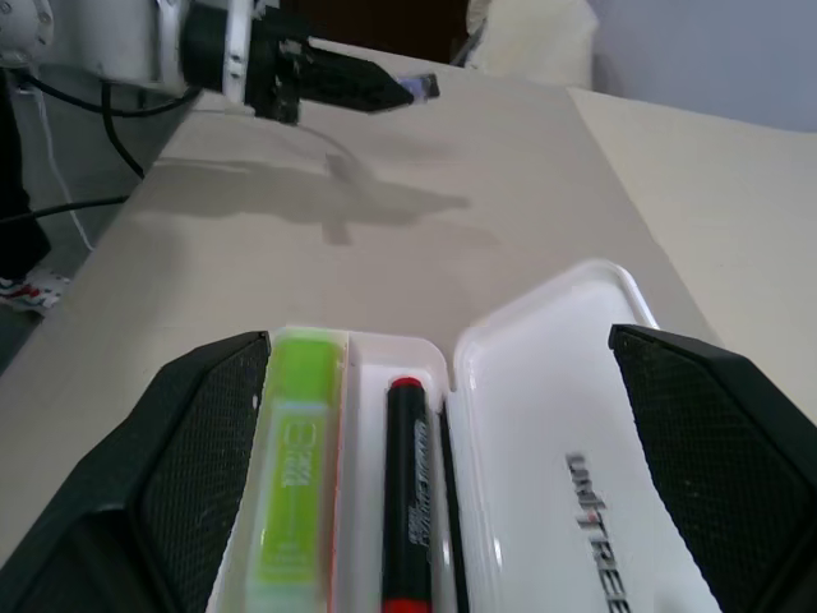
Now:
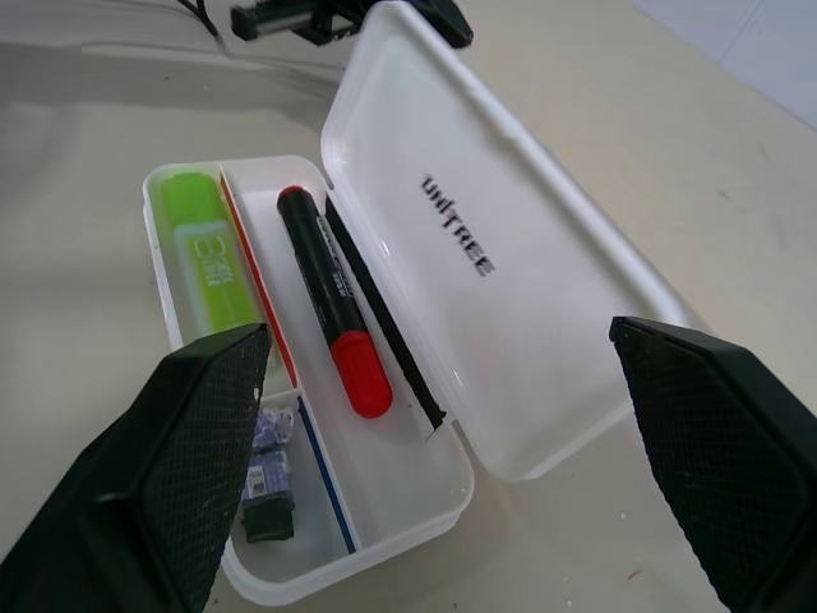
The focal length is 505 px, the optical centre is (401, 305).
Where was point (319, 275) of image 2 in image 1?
[399, 504]
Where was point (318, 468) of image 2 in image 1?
out of view
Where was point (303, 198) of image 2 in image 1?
[415, 396]
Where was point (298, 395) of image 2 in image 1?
out of view
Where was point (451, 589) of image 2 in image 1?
out of view
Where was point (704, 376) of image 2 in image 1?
on the gripper
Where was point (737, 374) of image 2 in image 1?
on the gripper
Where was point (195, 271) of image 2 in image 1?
[276, 460]
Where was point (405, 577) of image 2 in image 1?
out of view
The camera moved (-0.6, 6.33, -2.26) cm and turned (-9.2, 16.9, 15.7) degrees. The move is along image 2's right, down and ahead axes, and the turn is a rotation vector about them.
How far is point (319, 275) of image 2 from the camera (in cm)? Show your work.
Match in image 1: (399, 504)
Lens distortion: small
Without the rotation = (399, 504) rotated by (9.2, -16.9, -15.7) degrees = (294, 434)
Shift in y = 434 − 275 = 159 px
Pixels from centre = 434 − 305 = 129 px
Depth = (focal length × move down − pixels from centre × move ahead) ÷ shift = (505 × 6.33 − 129 × (-2.26)) ÷ 159 = (3196.65 − (-291.54)) ÷ 159 = 3488.19 ÷ 159 = 21.9 cm
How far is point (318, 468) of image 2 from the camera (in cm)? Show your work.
Match in image 1: out of view, so can't triangulate
Depth by eye ≈ 18.5 cm
